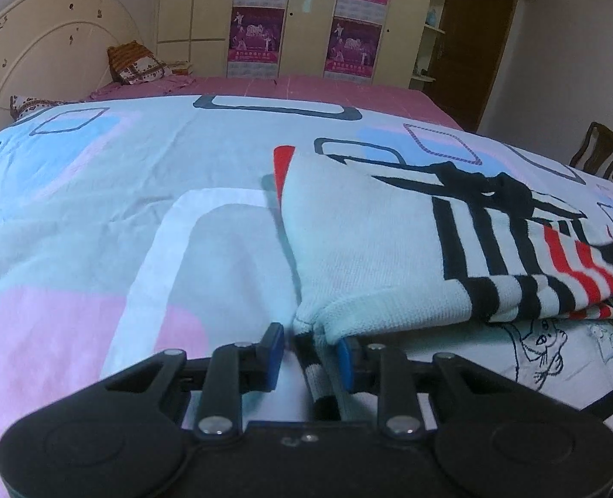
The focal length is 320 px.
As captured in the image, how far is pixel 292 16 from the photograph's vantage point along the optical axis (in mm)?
1914

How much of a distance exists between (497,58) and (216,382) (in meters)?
3.724

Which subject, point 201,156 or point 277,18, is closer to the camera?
point 201,156

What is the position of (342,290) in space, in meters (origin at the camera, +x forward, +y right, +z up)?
(0.168, 0.019, -0.022)

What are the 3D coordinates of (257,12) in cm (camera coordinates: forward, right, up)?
(186.3, -36.9, 175.4)

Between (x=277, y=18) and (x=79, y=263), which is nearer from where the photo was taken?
(x=79, y=263)

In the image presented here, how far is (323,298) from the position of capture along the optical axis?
6.46 inches

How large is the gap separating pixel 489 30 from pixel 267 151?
11.207 feet

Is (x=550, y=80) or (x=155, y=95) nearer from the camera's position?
(x=155, y=95)

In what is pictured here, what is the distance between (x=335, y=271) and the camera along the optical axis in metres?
0.177

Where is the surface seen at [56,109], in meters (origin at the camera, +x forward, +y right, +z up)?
(0.385, -0.432, 0.244)

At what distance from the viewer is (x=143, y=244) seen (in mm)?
185

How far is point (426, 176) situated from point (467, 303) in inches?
8.47

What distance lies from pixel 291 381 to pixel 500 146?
603 mm

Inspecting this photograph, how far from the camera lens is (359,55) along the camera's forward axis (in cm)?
216.5

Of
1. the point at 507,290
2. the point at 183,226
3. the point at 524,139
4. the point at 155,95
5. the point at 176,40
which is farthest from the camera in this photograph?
the point at 524,139

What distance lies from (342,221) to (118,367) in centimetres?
15.7

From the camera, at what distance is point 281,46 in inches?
81.65

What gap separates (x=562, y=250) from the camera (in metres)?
0.239

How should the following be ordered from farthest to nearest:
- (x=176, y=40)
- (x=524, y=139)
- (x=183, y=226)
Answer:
(x=524, y=139) → (x=176, y=40) → (x=183, y=226)

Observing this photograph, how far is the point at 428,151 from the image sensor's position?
39.8 centimetres

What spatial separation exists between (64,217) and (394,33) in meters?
2.656

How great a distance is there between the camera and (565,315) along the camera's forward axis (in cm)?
17.7
